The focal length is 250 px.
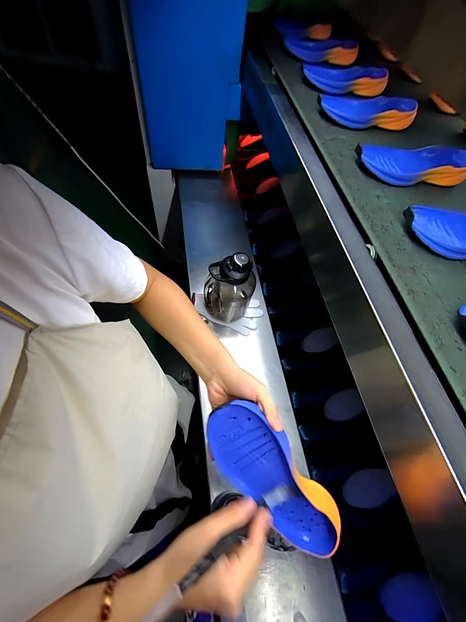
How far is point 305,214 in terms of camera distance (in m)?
1.51

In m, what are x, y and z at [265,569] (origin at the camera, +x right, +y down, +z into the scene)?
(0.067, 0.528, 0.514)

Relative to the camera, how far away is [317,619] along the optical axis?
0.49 m

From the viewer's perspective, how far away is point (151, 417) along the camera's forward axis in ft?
0.98

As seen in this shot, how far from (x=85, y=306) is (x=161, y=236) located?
1.17m

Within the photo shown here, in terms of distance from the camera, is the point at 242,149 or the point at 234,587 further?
the point at 242,149

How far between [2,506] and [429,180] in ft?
2.48

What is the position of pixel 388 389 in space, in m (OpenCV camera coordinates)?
(0.402, 0.202, 0.651)

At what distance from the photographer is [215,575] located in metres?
0.23

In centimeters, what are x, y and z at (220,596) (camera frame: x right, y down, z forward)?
(-1.1, 24.6, 21.7)

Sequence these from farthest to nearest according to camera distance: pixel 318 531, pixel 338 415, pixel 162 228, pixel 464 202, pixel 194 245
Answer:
pixel 162 228, pixel 194 245, pixel 338 415, pixel 464 202, pixel 318 531

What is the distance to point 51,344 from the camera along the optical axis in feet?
0.64

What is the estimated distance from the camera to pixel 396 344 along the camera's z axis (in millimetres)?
307

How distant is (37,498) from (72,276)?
0.526 feet

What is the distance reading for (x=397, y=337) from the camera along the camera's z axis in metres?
0.31

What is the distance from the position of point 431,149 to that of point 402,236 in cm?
27.5

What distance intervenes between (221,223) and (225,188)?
0.19m

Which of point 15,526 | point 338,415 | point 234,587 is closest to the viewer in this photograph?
point 15,526

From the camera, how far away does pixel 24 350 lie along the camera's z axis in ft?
0.58

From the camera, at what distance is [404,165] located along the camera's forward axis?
0.54 metres

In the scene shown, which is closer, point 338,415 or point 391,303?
point 391,303

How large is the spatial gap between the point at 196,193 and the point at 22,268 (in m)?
0.94
